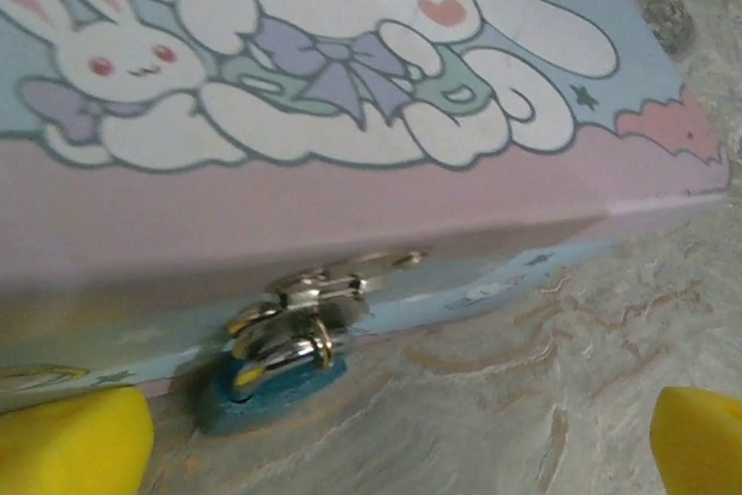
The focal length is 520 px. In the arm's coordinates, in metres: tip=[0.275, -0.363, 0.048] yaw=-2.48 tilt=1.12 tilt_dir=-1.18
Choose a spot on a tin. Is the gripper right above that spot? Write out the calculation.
Tin: at (361, 210)
Spot straight below the gripper: (326, 443)
Error right in the picture ≈ -0.027 m (measured parallel to the ground, though from here the point appears right of the landing spot)
Error up in the picture ≈ 0.009 m
Picture right, in the arm's axes = (cos(yaw), sin(yaw)) = (cos(-2.48), sin(-2.48)) = (-0.789, -0.614)
Picture up, in the arm's axes = (-sin(yaw), cos(yaw)) = (0.614, -0.789)
Move = error right × picture right + error up × picture up = -0.027 × (-0.789, -0.614) + 0.009 × (0.614, -0.789) = (0.027, 0.009) m
New position = tip + move = (0.275, -0.363) + (0.027, 0.009) = (0.302, -0.354) m
Length of the move = √(0.027² + 0.009²) = 0.028 m
Lined up (within 0.02 m)? 0.028 ≥ 0.02, so no
